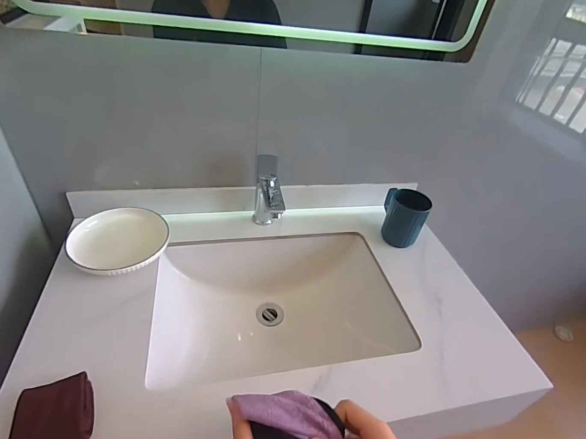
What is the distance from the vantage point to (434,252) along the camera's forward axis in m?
0.753

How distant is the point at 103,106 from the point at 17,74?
0.495 ft

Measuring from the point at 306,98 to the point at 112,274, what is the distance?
2.068ft

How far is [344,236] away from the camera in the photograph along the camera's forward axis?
2.659 ft

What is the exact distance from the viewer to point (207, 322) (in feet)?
2.125

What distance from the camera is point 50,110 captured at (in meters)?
0.644

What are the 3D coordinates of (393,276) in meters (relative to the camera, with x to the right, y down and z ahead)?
(0.205, 0.116, 0.689)

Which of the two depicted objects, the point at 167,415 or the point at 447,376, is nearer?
the point at 167,415

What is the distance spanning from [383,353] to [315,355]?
0.402 feet

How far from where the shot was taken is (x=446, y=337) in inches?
23.12

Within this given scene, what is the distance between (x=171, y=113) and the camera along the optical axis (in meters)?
0.789

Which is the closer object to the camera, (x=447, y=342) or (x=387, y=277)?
(x=447, y=342)

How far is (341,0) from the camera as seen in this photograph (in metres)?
2.248

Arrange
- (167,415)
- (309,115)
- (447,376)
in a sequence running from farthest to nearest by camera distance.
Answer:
(309,115) → (447,376) → (167,415)

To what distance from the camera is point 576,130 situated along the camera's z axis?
2.246 m

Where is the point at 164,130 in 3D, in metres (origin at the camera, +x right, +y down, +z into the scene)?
(-0.302, -0.209, 0.794)

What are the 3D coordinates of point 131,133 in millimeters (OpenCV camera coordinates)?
(-365, -195, 760)

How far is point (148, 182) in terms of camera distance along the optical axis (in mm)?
807

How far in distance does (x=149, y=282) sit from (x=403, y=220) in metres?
0.520

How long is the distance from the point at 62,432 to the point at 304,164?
75.9cm

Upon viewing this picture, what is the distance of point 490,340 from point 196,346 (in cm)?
51.3

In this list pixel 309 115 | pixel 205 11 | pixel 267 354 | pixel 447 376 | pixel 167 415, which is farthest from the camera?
pixel 205 11

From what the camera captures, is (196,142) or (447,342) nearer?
(447,342)
